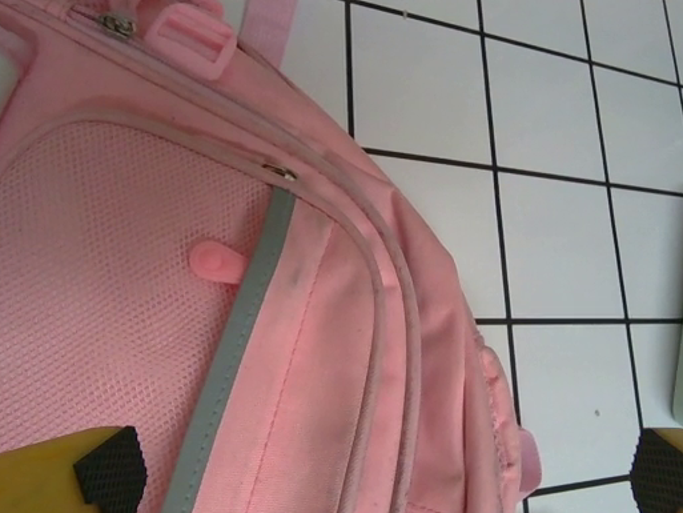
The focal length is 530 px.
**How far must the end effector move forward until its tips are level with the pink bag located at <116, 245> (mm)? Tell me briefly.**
Around 94 mm to go.

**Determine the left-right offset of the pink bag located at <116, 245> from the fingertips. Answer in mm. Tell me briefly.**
92 mm to the left, approximately.

